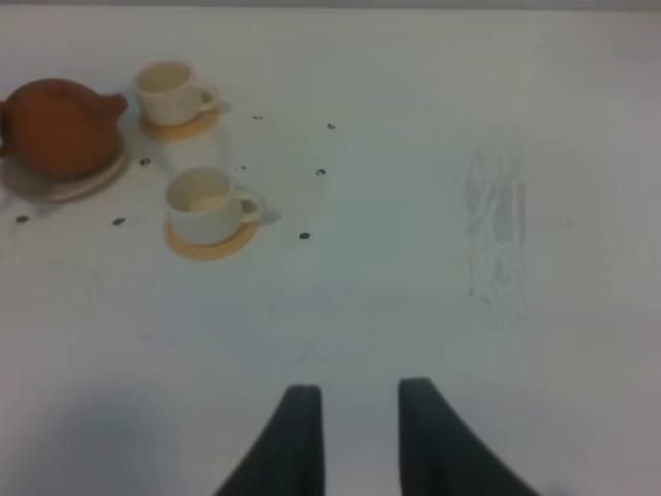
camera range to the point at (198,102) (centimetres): 57.5
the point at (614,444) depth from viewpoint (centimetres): 35.6
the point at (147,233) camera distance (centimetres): 49.8
